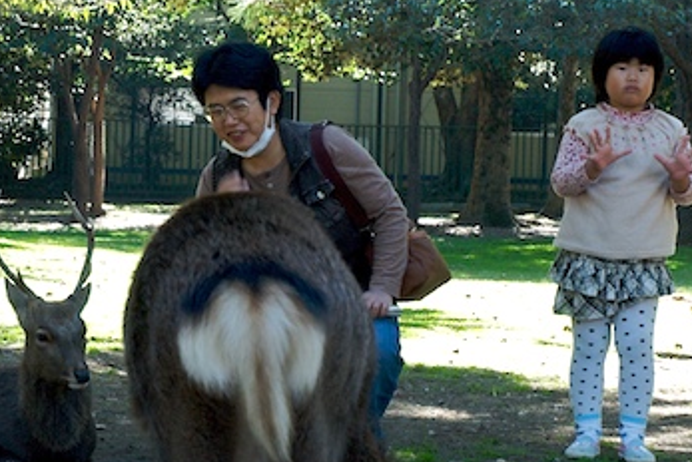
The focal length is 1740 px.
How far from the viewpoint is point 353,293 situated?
388cm

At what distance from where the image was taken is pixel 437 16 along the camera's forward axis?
76.0 ft

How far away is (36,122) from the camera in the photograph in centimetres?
3442

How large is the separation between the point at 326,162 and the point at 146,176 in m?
30.4

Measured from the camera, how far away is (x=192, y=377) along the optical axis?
138 inches

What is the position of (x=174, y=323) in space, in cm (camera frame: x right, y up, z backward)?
(-36, -19, -362)

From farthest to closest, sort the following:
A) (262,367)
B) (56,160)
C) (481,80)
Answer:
(56,160) > (481,80) > (262,367)

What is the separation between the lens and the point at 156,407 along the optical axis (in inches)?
145

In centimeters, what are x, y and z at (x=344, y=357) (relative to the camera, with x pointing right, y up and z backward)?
(0, -27, -369)

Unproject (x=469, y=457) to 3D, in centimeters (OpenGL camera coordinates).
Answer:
(52, -95, -735)

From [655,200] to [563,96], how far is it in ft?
71.0

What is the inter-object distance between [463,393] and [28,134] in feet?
85.5

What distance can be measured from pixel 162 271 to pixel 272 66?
1.12m

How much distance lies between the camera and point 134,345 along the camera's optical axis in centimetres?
385

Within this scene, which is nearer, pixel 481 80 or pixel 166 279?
pixel 166 279

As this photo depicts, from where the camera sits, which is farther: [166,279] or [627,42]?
[627,42]

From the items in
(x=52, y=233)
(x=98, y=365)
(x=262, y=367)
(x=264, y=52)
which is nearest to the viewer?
(x=262, y=367)

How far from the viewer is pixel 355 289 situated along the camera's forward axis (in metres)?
3.93

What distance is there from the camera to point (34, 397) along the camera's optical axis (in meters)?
6.74

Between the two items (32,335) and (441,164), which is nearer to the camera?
(32,335)

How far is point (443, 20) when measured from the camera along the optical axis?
2326cm

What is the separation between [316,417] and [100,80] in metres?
26.5

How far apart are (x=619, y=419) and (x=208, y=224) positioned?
452 cm
